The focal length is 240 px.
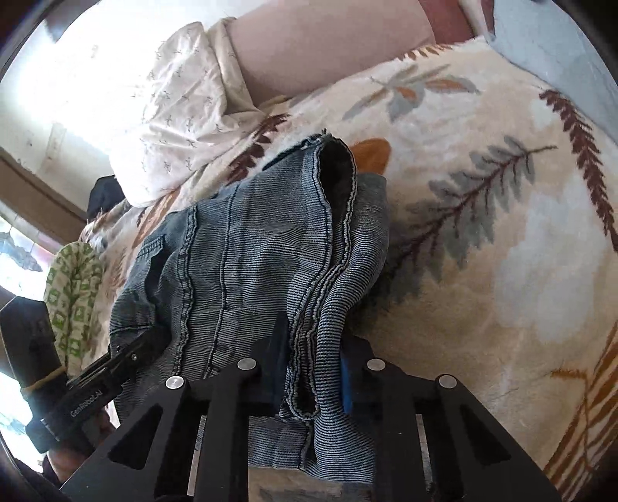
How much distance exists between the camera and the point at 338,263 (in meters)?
0.111

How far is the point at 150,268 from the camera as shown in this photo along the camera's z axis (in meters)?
0.159

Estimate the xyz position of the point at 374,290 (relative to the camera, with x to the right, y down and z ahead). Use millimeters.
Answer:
(41, 20, 139)

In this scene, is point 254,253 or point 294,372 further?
point 254,253

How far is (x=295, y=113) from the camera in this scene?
298 mm

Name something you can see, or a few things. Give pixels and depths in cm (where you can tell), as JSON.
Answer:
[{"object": "green patterned cloth", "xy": [73, 294]}, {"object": "blanket", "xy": [483, 232], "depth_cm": 11.6}, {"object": "pants", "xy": [251, 239], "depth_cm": 13.1}]

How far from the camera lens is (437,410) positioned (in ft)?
0.180

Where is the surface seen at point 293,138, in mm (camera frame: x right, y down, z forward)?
(-17, -144, 260)

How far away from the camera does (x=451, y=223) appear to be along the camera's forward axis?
0.426 feet

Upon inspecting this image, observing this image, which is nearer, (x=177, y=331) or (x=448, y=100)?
(x=177, y=331)

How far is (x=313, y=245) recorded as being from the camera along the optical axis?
118 mm

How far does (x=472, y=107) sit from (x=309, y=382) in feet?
0.859

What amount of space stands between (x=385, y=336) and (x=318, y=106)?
296 millimetres

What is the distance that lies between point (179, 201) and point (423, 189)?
368 mm

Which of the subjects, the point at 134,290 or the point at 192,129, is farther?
the point at 192,129

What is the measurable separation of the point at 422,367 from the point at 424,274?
0.054 meters

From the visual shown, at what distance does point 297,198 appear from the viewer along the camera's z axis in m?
0.130

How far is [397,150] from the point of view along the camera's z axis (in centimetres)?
17.5
